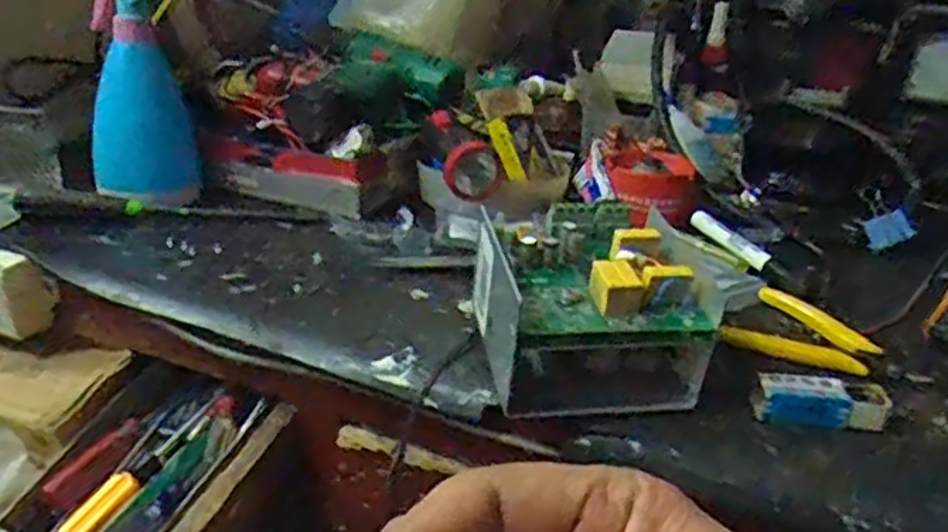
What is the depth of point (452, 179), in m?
0.622
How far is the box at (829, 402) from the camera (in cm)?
43.7
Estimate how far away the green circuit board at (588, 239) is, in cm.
44.4
